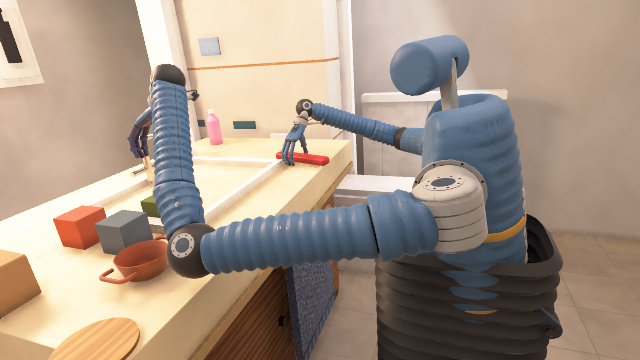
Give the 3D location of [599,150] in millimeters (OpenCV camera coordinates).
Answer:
(1808, -191, 2267)

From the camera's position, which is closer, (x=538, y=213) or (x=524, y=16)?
(x=524, y=16)

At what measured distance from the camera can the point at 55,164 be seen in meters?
2.24

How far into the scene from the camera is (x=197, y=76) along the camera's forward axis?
2213 mm

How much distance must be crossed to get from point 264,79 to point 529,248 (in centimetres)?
161.3

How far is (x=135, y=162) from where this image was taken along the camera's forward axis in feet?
9.22

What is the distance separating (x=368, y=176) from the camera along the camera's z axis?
7.585ft

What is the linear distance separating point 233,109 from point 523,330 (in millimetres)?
1899

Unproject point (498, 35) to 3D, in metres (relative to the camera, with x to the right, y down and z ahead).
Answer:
(1.134, -0.918, 2.227)

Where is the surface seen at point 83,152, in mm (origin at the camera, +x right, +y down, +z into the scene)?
(-1623, -189, 2405)

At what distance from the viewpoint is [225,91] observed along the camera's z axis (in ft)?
7.17

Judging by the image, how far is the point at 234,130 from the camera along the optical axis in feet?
7.43

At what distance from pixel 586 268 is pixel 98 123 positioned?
3359 millimetres

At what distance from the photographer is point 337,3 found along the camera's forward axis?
201.8cm

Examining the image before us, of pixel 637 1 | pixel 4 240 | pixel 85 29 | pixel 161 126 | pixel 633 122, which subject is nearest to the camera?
pixel 161 126

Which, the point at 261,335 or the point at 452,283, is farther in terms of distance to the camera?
the point at 261,335

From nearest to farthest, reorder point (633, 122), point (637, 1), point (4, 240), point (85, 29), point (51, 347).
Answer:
point (51, 347)
point (4, 240)
point (637, 1)
point (633, 122)
point (85, 29)

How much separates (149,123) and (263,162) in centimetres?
58.3

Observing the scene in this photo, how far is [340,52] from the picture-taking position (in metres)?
2.11

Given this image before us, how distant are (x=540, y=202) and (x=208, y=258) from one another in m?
2.55

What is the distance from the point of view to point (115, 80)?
8.547ft

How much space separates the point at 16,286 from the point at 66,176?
187.2 cm

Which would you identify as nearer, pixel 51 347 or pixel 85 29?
pixel 51 347
